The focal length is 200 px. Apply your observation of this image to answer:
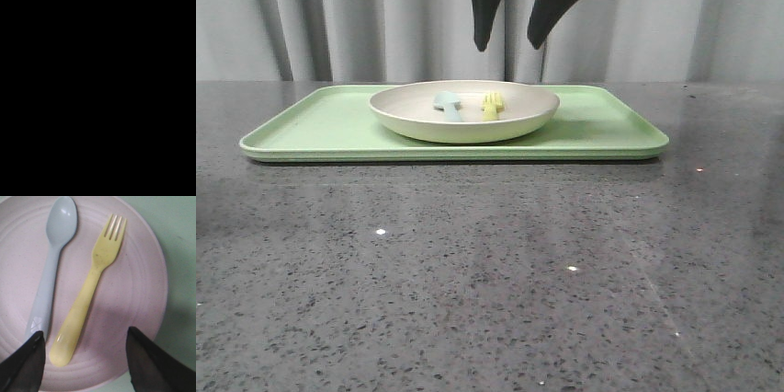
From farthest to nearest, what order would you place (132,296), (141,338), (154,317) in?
(132,296), (154,317), (141,338)

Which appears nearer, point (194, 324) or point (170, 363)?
point (170, 363)

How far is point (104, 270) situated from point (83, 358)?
0.090 metres

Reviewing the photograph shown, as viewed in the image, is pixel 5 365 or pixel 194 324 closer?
pixel 5 365

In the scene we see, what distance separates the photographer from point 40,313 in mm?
194

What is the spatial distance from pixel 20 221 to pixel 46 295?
8.4 cm

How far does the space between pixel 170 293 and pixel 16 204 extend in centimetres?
18.1

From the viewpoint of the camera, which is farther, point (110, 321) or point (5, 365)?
point (110, 321)

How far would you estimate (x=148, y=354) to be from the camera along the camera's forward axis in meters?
0.086

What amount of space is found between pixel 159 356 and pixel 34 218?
0.188 meters

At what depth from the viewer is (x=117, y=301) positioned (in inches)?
8.12

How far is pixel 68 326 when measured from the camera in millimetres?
194

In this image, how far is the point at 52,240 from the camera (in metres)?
0.206

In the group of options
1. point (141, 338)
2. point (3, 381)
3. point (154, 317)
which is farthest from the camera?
point (154, 317)

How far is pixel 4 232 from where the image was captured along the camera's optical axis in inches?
8.00

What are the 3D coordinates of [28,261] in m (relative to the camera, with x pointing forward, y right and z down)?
(0.207, -0.073, -0.035)

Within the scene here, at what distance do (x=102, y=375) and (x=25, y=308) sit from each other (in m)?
0.097

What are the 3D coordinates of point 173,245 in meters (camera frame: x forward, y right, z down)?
(0.218, 0.080, -0.051)

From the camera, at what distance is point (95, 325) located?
20.2 centimetres

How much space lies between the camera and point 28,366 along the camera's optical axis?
0.266 ft

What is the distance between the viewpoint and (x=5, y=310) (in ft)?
0.650

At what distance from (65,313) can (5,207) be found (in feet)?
0.402

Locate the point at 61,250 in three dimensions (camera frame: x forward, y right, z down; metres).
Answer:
(0.206, -0.038, -0.045)
